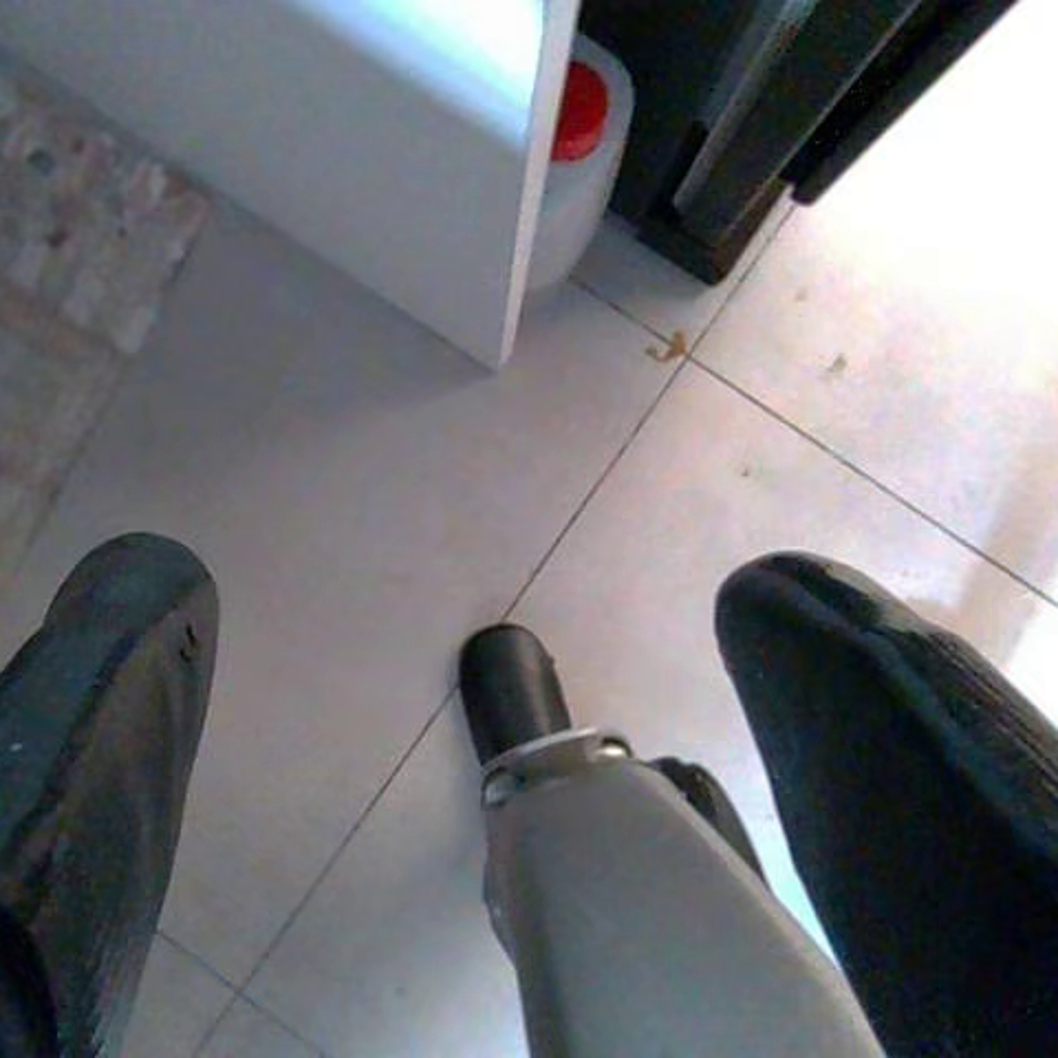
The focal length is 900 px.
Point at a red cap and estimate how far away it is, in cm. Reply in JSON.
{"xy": [583, 93], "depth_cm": 40.0}
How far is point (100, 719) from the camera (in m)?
0.067
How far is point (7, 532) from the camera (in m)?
0.673
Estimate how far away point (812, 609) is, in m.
0.085
